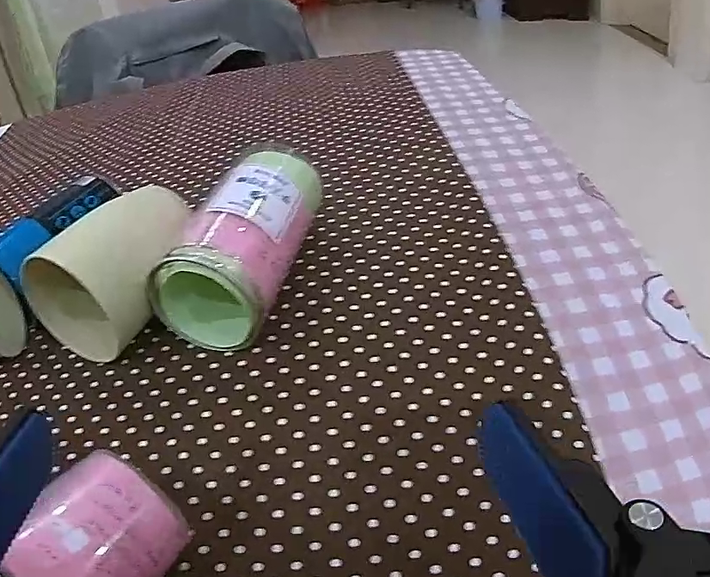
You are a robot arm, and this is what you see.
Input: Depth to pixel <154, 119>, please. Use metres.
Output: ~0.586 metres.
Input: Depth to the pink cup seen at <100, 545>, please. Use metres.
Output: ~0.157 metres.
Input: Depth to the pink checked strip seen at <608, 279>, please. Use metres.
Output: ~0.314 metres.
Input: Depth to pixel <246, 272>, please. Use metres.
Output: ~0.267 metres.
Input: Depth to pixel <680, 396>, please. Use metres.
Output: ~0.242 metres.
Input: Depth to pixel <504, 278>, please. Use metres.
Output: ~0.320 metres.
